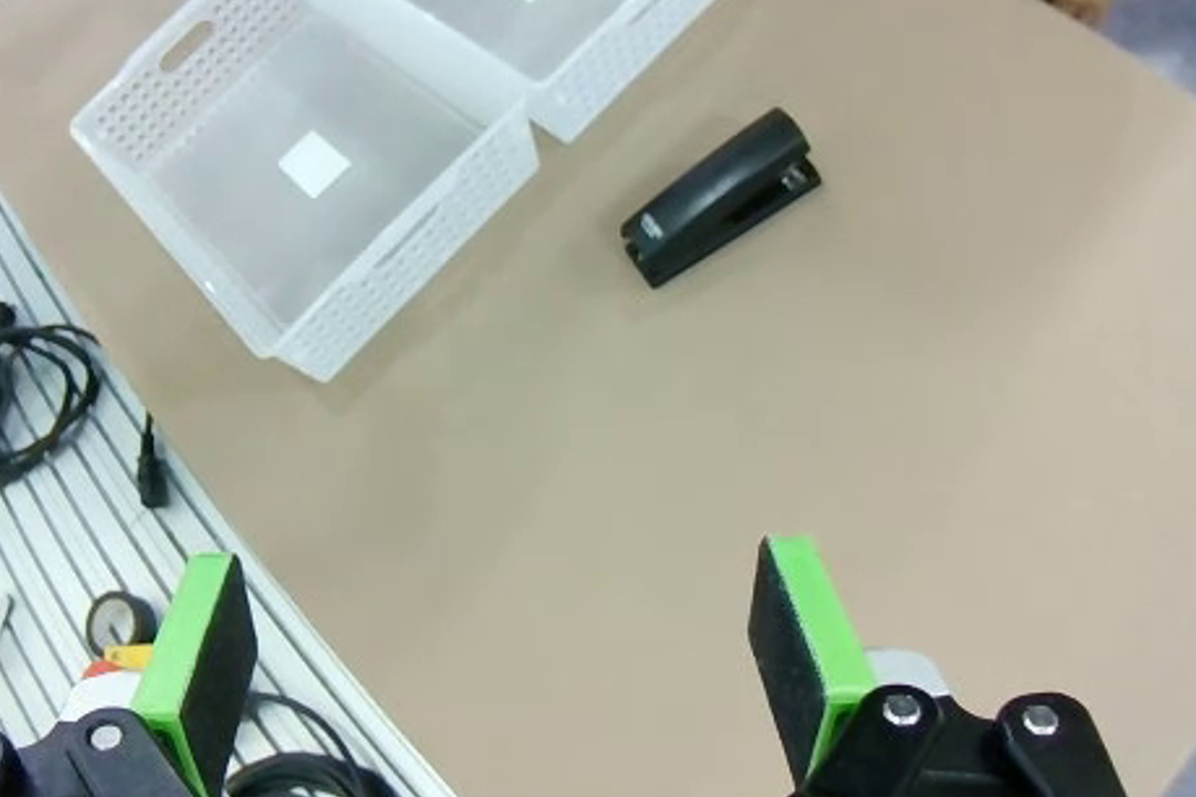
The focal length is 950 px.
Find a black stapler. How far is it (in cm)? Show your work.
Position in the image: (756, 175)
Endpoints: (627, 255), (805, 141)
Span in the image = √((805 - 627)² + (255 - 141)²) = 211 px
Real span ≈ 11.6 cm
Distance from the camera = focal length × real span / span in the image = 950 × 11.6 / 211 = 52.2 cm
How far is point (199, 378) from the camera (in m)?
0.600
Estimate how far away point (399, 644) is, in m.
0.484
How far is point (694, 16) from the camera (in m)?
0.599
